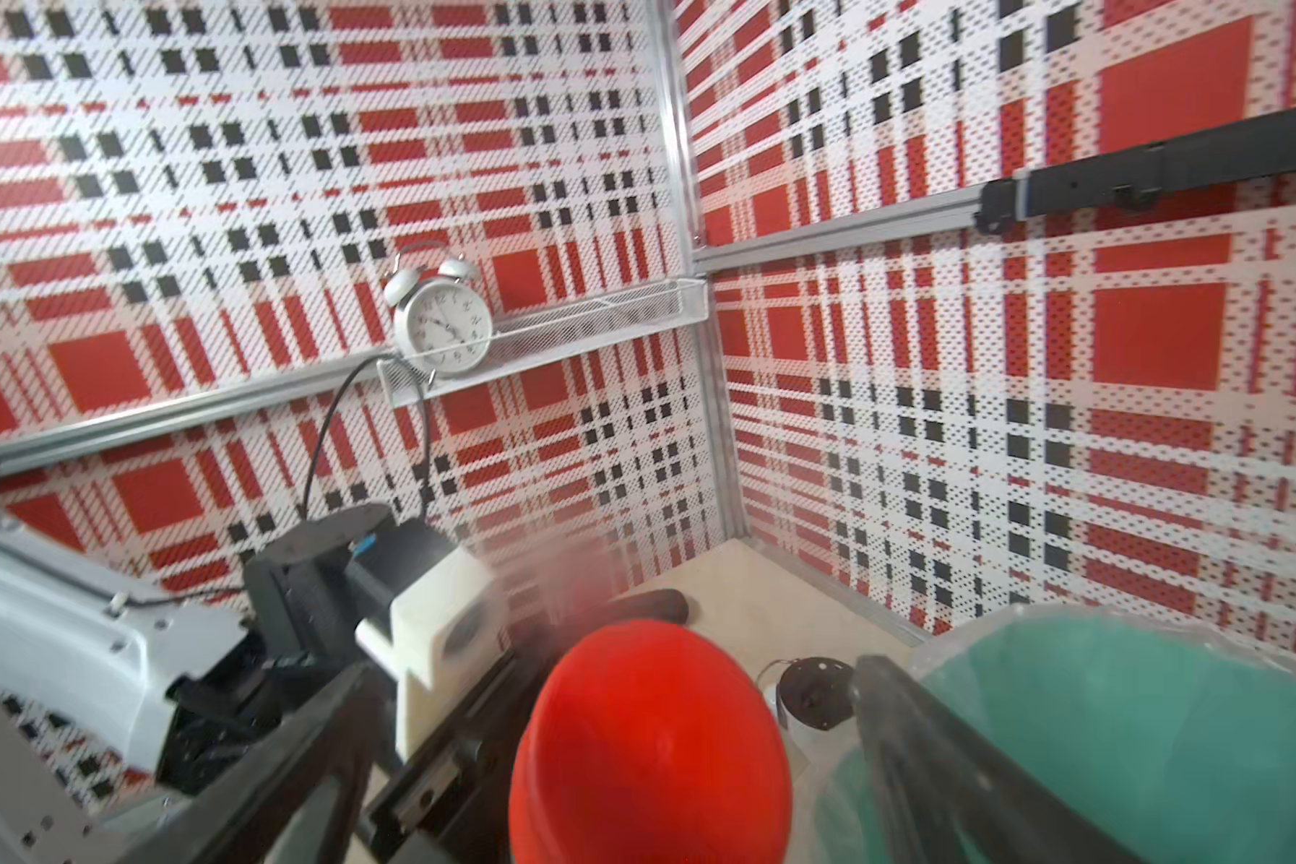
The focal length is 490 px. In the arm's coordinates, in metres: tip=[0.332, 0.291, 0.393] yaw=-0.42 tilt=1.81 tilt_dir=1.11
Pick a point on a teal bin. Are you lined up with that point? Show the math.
Teal bin: pixel (1149, 720)
Going straight down, the gripper lands at: (633, 801)
Error right in the picture ≈ 0.230 m
Error up in the picture ≈ 0.115 m
Picture right, in the arm's axes = (cos(yaw), sin(yaw)) = (cos(-0.42), sin(-0.42)) = (0.913, -0.408)
Picture up, in the arm's axes = (-sin(yaw), cos(yaw)) = (0.408, 0.913)
Move = error right × picture right + error up × picture up = 0.230 × (0.913, -0.408) + 0.115 × (0.408, 0.913) = (0.257, 0.011) m
Target = tip + move = (0.332, 0.291) + (0.257, 0.011) = (0.589, 0.302) m
Distance to move = √(0.257² + 0.011²) = 0.257 m
Lined up (within 0.02 m)? 0.257 ≥ 0.02, so no
